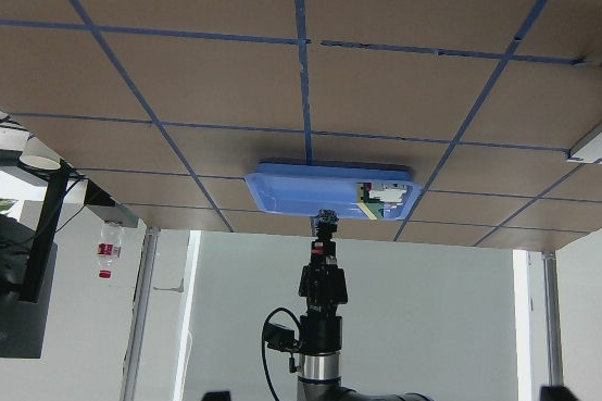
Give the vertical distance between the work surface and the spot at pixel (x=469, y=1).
roughly 0.000 meters
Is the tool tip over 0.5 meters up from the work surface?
no
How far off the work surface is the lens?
roughly 0.355 meters
